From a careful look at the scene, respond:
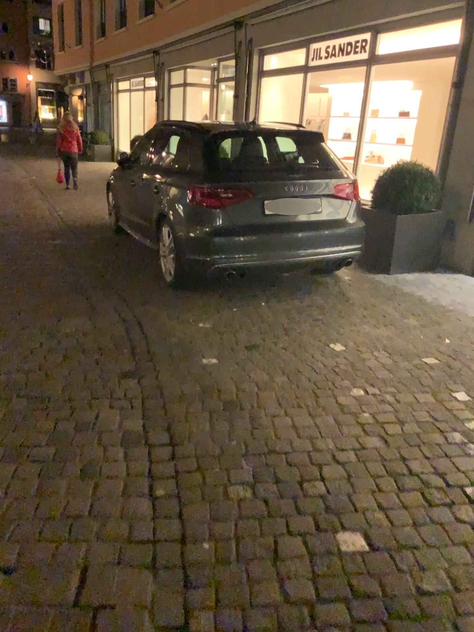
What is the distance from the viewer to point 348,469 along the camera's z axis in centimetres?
220

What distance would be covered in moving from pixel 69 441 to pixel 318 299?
8.42ft

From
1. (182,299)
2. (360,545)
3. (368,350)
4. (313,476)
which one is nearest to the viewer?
(360,545)

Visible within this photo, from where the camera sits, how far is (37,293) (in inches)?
167

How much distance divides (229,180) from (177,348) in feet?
4.89

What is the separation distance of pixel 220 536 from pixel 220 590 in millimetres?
226

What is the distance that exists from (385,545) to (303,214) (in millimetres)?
2868

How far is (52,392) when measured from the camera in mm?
2721

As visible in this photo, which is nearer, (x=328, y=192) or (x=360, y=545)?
(x=360, y=545)

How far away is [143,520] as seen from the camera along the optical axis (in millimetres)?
1881

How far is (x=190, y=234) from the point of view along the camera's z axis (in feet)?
13.5

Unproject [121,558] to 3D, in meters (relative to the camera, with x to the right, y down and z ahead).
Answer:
(-0.38, 0.81, 1.71)

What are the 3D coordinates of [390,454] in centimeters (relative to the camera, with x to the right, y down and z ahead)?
(68, 64, 230)

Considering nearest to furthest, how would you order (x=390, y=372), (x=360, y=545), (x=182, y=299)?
(x=360, y=545) → (x=390, y=372) → (x=182, y=299)

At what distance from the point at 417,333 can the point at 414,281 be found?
137 centimetres

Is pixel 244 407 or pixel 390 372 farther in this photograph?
pixel 390 372

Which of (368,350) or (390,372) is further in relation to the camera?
(368,350)

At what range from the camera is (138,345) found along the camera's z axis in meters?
3.38

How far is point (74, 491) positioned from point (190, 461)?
1.58ft

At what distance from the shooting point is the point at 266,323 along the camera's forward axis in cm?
381

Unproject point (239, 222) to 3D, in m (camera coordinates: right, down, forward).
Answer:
(0.03, -0.67, 4.05)

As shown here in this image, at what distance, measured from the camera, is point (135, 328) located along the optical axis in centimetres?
366

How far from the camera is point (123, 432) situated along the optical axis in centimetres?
242
